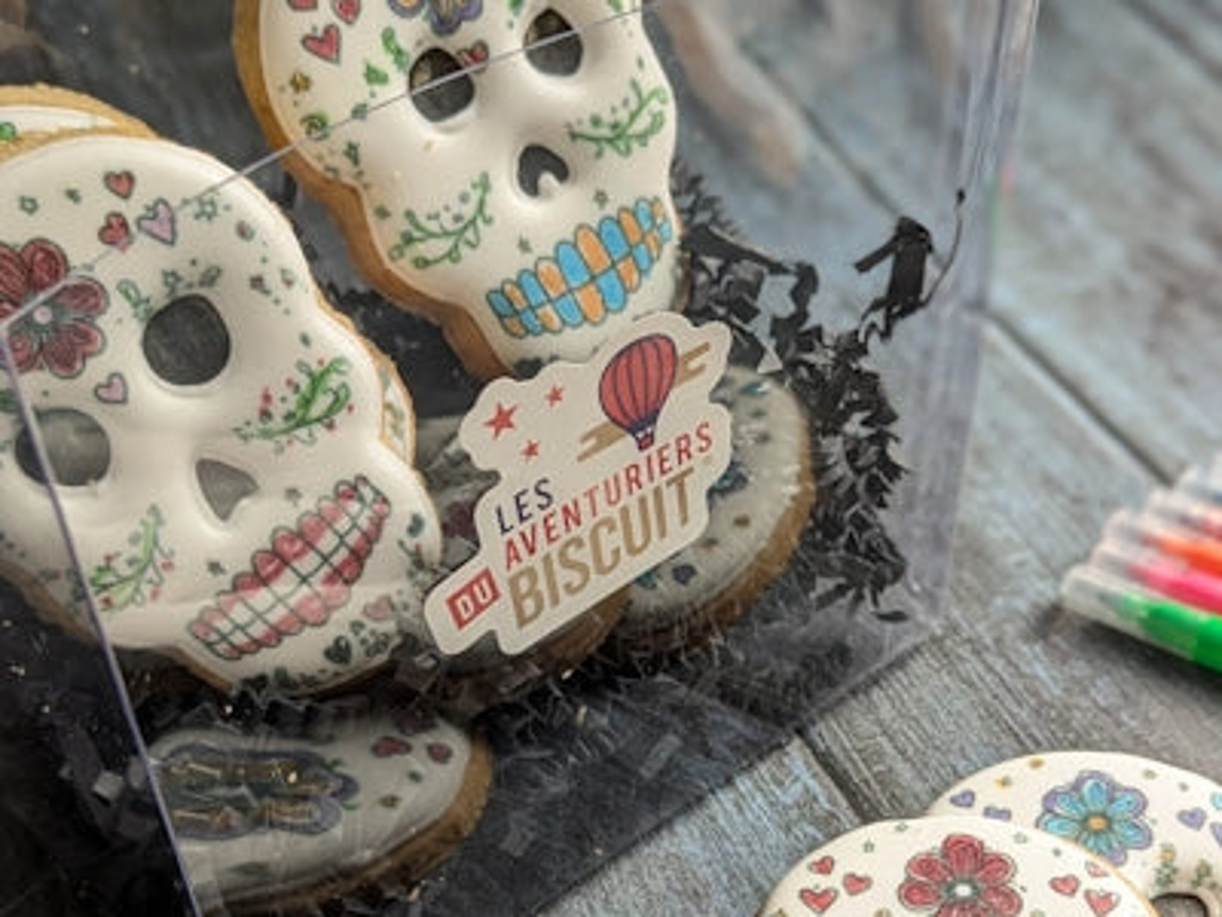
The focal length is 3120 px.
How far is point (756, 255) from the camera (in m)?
0.503
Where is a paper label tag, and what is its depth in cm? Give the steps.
Pixel: (585, 481)
Edge pixels: (447, 652), (713, 325)
Apparent size = √((713 − 447)² + (652 − 325)²) = 422 px
Actual size ≈ 6.5 cm
Distance = focal length × actual size ÷ apparent size = 3120 × 6.5 ÷ 422 = 48.1 cm
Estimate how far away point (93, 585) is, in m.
0.447
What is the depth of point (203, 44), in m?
0.639
